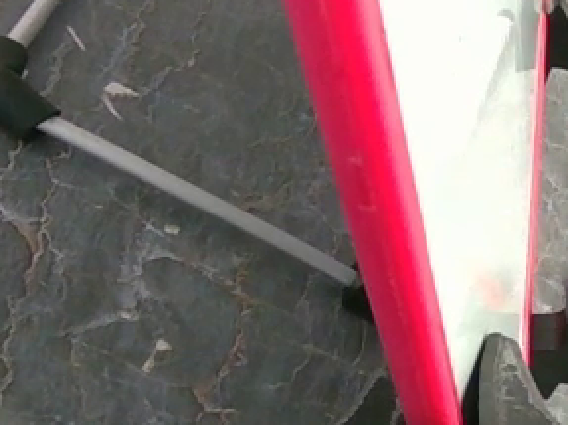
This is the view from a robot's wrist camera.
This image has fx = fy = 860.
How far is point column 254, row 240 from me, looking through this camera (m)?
Looks like 0.224 metres.

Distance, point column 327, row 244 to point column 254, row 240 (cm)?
About 2.2 centimetres.

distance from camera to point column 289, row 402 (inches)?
7.9 inches from the camera.

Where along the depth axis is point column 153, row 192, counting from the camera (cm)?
21.8 centimetres from the camera.

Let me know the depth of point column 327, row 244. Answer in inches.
It's about 9.3 inches away.

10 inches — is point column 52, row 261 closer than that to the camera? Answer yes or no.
Yes

